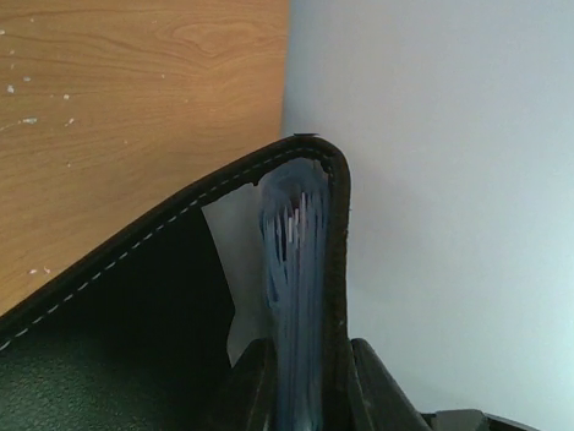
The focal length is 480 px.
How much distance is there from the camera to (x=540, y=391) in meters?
0.765

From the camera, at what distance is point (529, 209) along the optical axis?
69.1 centimetres

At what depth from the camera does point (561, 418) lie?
768 mm

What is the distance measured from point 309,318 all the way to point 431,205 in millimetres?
685

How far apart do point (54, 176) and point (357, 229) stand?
53.6 cm

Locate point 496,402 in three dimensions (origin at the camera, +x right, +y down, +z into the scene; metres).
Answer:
(0.350, 0.311, 0.800)

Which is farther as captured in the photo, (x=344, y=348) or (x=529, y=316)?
(x=529, y=316)

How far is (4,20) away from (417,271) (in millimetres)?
661

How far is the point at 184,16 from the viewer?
0.450 m

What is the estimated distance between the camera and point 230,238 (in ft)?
0.389

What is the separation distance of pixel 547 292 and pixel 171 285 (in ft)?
2.425

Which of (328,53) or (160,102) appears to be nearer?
(160,102)

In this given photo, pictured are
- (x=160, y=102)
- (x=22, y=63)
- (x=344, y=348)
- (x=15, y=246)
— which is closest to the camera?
(x=344, y=348)

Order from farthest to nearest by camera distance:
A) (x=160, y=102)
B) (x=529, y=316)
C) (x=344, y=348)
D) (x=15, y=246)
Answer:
(x=529, y=316) → (x=160, y=102) → (x=15, y=246) → (x=344, y=348)

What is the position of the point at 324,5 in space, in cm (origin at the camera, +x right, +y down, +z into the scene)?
(5.7, -31.7, 70.6)

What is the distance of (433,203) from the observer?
2.428ft

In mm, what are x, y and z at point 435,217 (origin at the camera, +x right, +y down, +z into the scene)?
(232, 3, 746)

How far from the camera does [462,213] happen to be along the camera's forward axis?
73.0 cm

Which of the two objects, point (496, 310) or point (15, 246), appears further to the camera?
point (496, 310)

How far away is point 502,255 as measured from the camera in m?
0.725

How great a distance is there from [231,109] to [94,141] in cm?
23.2

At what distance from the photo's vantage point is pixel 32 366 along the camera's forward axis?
98 millimetres

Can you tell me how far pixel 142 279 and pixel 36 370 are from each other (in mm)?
27
